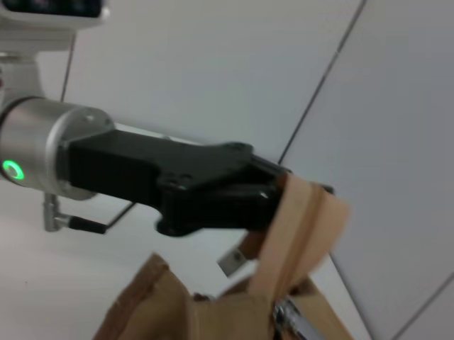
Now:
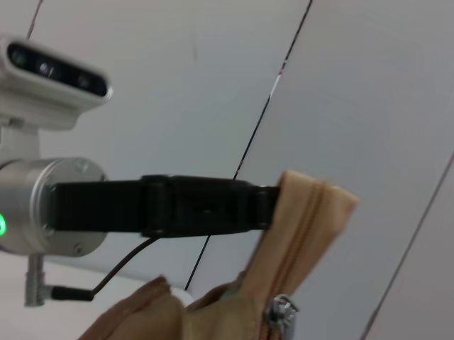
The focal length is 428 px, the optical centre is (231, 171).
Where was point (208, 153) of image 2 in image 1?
[306, 22]
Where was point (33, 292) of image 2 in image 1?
moved
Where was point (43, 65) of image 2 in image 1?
moved
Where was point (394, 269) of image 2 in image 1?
out of view
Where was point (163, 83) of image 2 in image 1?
out of view
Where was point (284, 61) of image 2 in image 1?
out of view
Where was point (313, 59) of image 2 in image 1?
out of view
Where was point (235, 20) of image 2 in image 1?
out of view
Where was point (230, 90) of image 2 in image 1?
out of view
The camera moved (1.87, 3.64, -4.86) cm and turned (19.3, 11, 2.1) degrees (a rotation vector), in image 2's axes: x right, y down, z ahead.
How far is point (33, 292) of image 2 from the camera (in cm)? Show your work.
Match in image 1: it moved, so can't triangulate
Depth: about 21.2 cm
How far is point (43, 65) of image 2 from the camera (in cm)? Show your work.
Match in image 1: it moved, so can't triangulate
Depth: about 21.0 cm
